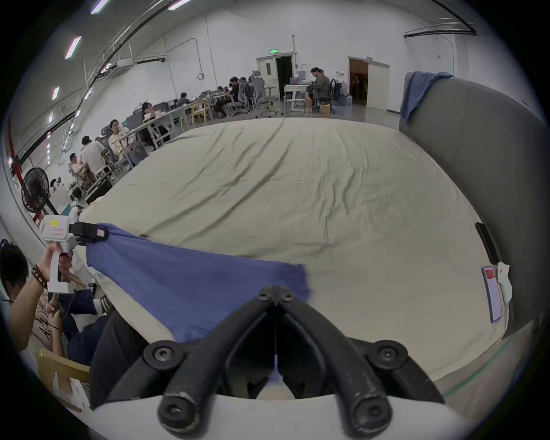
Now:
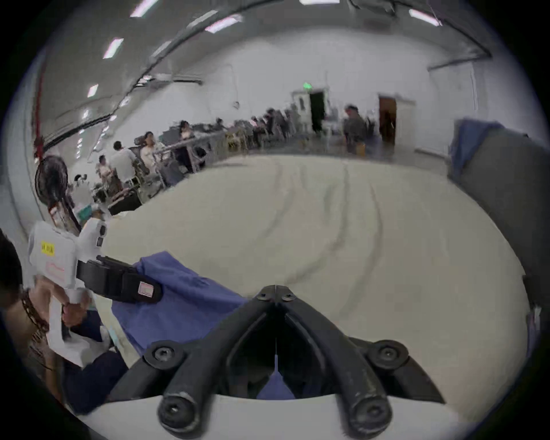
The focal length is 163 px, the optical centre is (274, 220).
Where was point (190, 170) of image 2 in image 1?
[154, 148]
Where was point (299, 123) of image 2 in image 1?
[262, 87]
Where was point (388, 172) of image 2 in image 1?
[324, 126]
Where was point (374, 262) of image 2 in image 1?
[257, 193]
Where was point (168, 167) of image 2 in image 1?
[133, 150]
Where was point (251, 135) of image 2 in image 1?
[215, 104]
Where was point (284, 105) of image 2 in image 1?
[250, 72]
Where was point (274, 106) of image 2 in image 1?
[238, 76]
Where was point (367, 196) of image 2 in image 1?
[284, 146]
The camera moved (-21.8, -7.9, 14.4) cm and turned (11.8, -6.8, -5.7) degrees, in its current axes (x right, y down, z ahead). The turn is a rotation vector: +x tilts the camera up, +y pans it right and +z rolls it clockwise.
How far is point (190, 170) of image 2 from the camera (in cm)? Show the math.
In image 1: (154, 148)
Lens distortion: too large to triangulate
Depth ≈ 258.0 cm
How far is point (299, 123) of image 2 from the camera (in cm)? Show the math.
In image 1: (262, 87)
Lens distortion: too large to triangulate
Depth ≈ 335.4 cm
